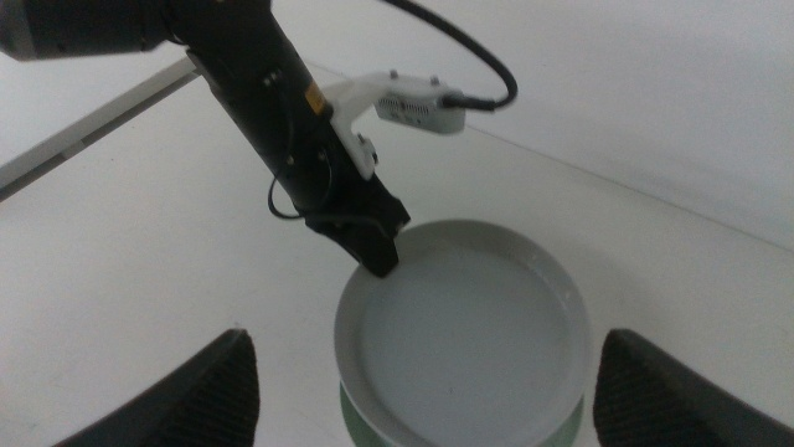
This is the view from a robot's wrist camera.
**Question:** How far should the hand move laterally to line up with the grey bowl at <465, 329>?
A) right: 42 mm B) left: 42 mm
**Answer:** A) right: 42 mm

**Question:** From the tips of the fingers, how far forward along the approach axis is the grey bowl at <465, 329>?
A) 129 mm B) 252 mm
**Answer:** B) 252 mm

